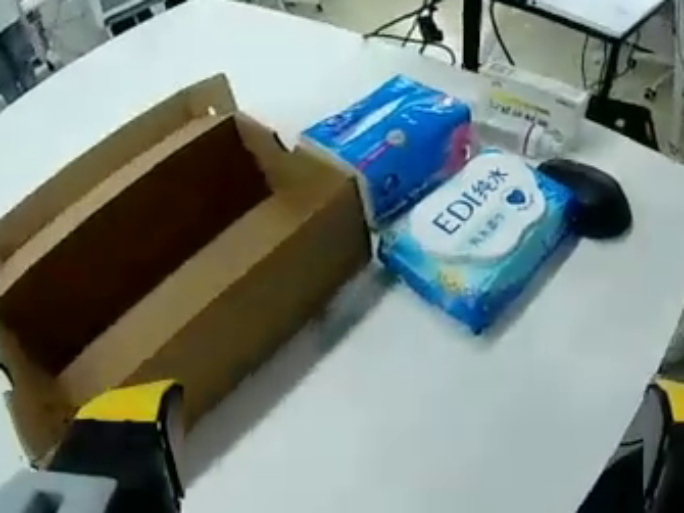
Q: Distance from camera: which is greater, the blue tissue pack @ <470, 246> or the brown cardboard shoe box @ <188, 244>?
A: That would be the brown cardboard shoe box.
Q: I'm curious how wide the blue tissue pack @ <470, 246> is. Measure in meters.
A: Just about 0.130 m.
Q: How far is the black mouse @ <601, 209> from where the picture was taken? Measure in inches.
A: Its depth is about 13.5 in.
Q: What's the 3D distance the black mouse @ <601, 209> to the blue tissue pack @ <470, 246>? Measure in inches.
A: About 5.5 in.
